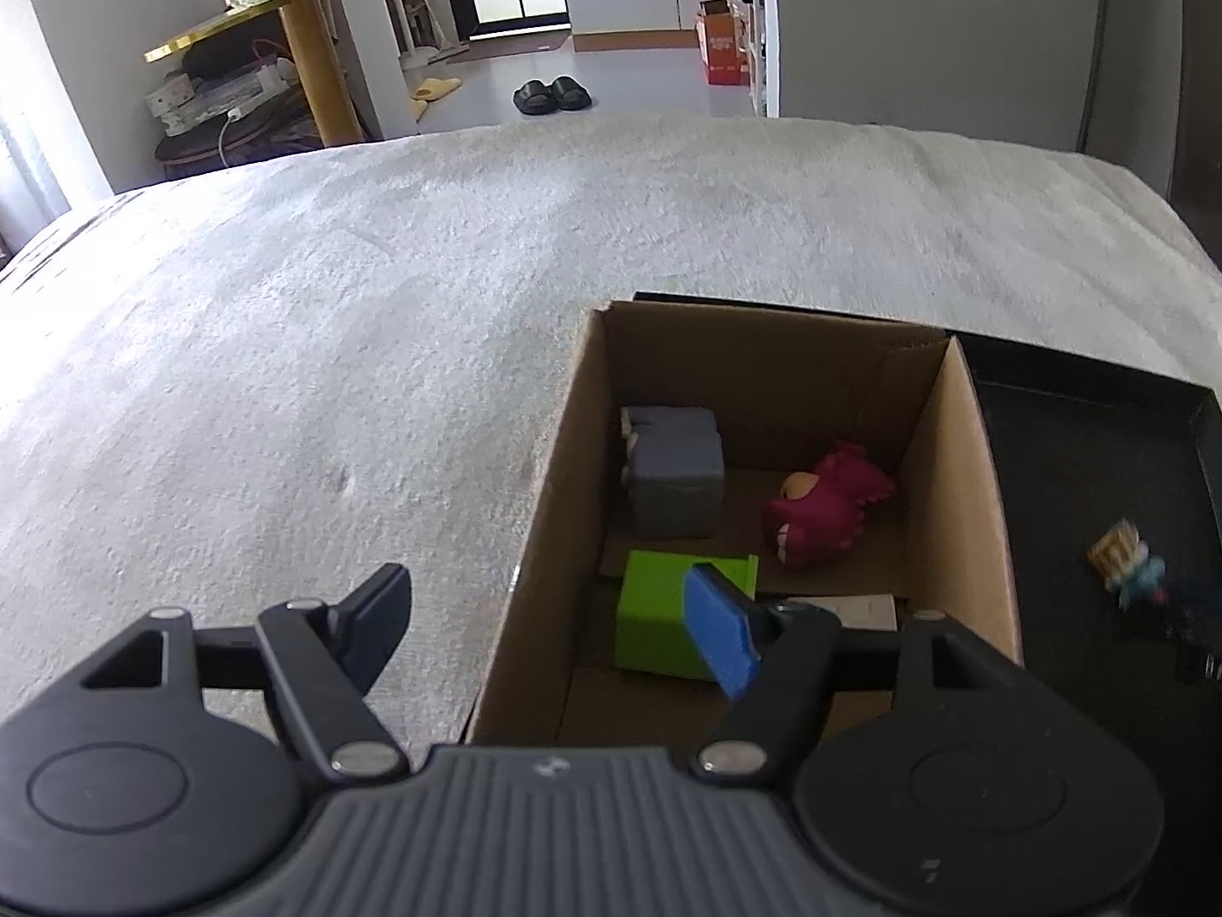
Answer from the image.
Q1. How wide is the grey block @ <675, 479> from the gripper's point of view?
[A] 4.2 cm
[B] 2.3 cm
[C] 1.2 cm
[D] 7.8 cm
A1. [A]

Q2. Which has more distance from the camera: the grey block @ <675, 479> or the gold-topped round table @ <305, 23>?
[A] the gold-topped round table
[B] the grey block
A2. [A]

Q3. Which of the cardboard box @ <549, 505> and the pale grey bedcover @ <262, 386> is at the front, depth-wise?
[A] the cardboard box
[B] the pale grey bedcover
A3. [A]

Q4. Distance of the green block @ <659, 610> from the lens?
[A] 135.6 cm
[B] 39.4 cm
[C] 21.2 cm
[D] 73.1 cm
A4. [C]

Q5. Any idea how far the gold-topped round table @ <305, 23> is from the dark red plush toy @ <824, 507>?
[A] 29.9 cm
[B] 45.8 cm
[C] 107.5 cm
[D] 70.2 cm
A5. [C]

